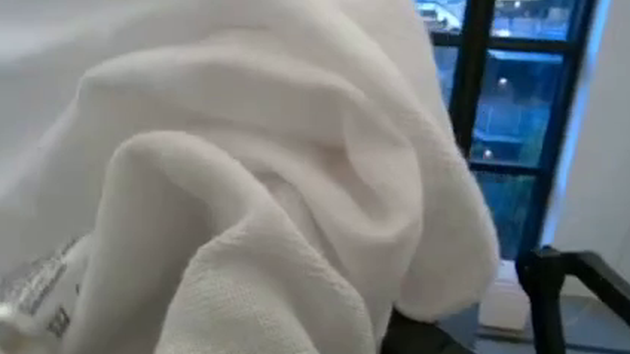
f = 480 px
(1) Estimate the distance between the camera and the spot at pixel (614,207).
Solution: The picture puts the spot at pixel (614,207) at a depth of 242 centimetres.
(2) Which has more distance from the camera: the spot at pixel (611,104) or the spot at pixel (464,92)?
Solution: Of the spot at pixel (464,92) and the spot at pixel (611,104), the one sitting further away is the spot at pixel (611,104).
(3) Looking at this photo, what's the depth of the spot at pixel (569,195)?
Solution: The distance between the lens and the spot at pixel (569,195) is 243 centimetres.
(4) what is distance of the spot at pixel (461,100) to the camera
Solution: The z-distance from the camera to the spot at pixel (461,100) is 64 centimetres.
